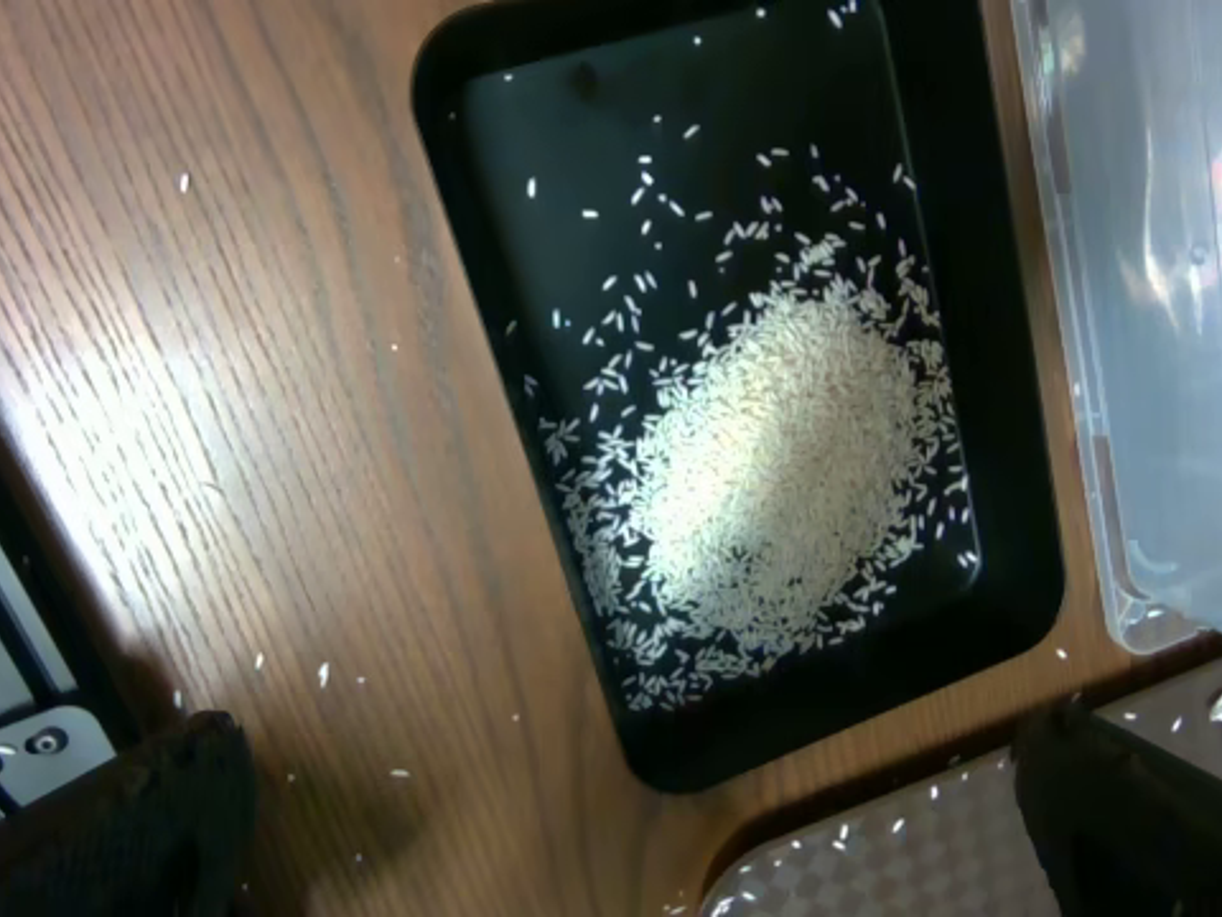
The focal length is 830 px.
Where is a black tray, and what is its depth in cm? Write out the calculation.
Position in the image: (551, 77)
Endpoints: (517, 420), (1013, 258)
Apparent size = √((1013 − 517)² + (420 − 258)²) = 522 px
True size ≈ 18.9 cm
Depth = focal length × true size ÷ apparent size = 830 × 18.9 ÷ 522 = 30.1 cm
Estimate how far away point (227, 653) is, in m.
0.296
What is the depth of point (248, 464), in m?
0.284
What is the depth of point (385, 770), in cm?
31.9
